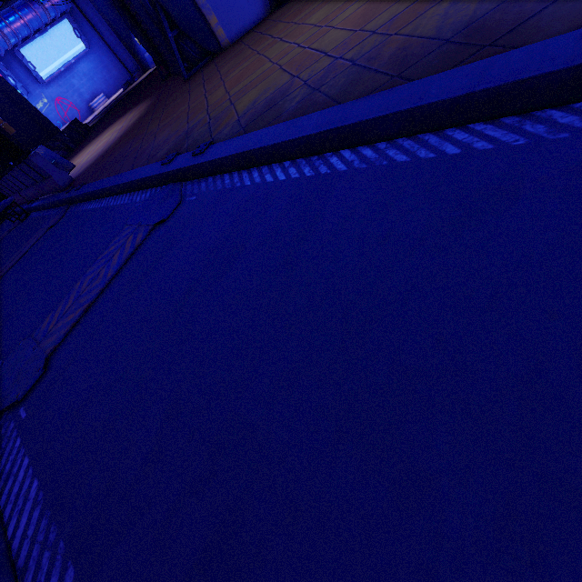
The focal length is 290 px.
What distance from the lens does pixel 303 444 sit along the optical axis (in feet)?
3.86

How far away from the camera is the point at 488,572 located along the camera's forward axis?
762 millimetres

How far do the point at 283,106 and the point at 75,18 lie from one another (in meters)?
47.3

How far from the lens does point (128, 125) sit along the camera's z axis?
9484 mm

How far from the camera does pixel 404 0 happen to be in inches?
131

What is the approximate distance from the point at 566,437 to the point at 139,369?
2.16m

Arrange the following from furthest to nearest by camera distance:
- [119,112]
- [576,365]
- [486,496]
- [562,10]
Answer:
[119,112] > [562,10] > [576,365] > [486,496]

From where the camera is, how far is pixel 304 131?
8.29 ft

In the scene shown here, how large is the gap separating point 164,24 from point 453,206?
1038 centimetres

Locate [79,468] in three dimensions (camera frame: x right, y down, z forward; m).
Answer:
(-1.25, 1.05, 1.72)

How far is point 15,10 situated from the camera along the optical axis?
2633 cm

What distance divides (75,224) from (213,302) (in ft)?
16.9

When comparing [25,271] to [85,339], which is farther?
[25,271]

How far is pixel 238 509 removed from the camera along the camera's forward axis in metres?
1.15

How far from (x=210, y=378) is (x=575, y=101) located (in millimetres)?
2397

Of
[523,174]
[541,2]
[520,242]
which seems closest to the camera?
[520,242]

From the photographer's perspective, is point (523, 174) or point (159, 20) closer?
point (523, 174)

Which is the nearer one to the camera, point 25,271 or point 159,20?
point 25,271

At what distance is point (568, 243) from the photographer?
112cm

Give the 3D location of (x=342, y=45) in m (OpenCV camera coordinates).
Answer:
(0.62, -2.95, 3.49)

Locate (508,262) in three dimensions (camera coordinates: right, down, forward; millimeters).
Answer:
(891, -117, 1190)

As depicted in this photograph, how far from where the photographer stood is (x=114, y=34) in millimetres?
25047

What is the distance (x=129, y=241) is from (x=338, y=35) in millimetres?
3735
